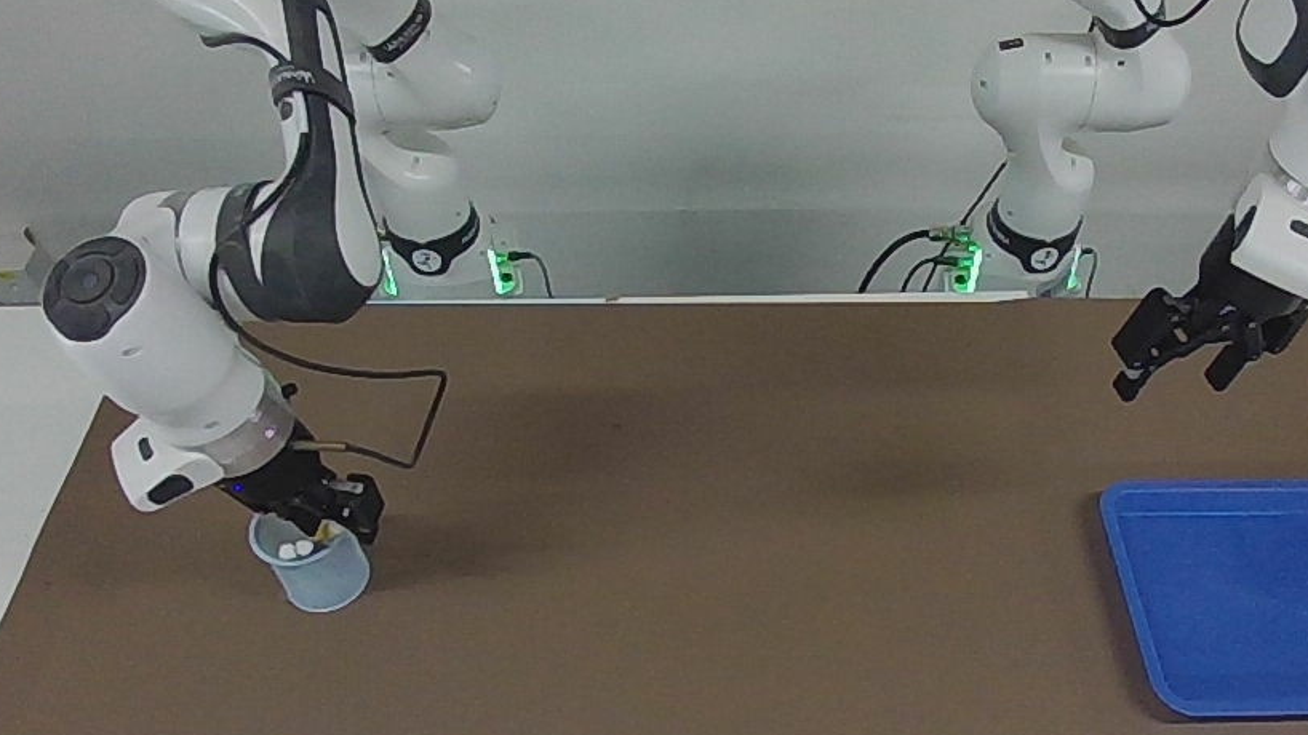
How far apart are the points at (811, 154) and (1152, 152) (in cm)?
63.4
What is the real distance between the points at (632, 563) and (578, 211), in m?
1.091
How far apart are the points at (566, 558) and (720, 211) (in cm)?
109.9
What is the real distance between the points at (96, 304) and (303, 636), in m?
0.447
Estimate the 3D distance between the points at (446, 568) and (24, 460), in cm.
49.4
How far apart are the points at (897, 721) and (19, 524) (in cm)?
91.9
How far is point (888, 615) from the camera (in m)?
0.991
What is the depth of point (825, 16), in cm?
161.2
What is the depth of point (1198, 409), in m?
1.144
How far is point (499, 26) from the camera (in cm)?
159.3
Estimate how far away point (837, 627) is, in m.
0.986
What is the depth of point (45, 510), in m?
1.044
